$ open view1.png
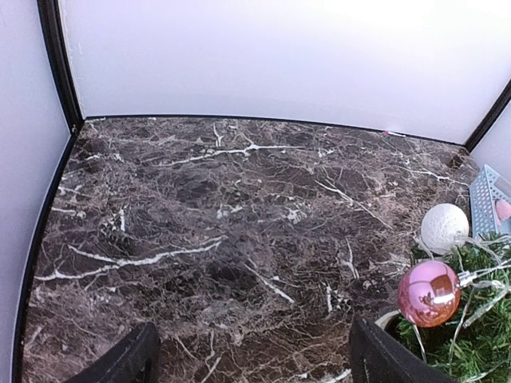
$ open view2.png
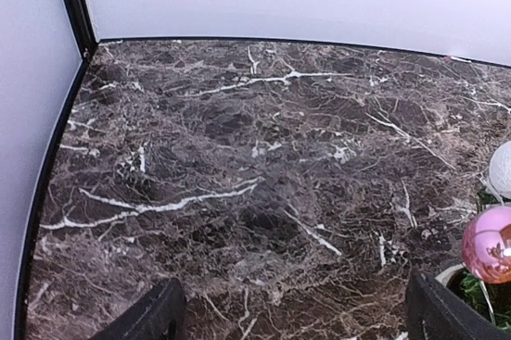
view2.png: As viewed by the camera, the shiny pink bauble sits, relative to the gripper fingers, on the right.
